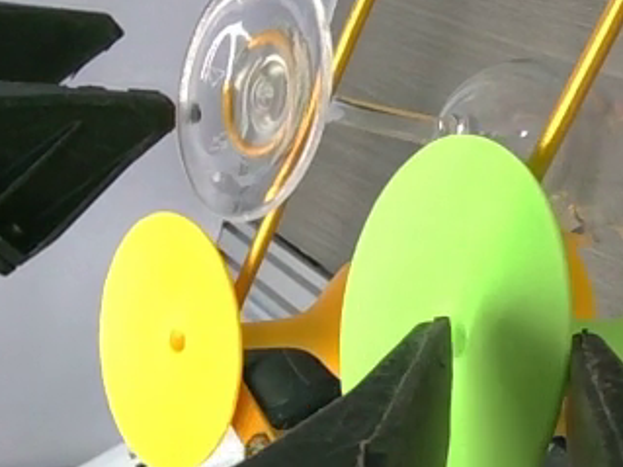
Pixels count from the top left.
Q: I'd like the distance from the camera to the spot at x=428, y=251. Measure in mm. Leave out the unit.
A: 166
Q: Given 60 mm, is the spot at x=471, y=389 nearer the camera than that? Write 1 for yes and 0 for no.
A: 0
Q: Checking: how far is the spot at x=272, y=208 from my camera right now, in mm? Leave out the unit.
A: 229
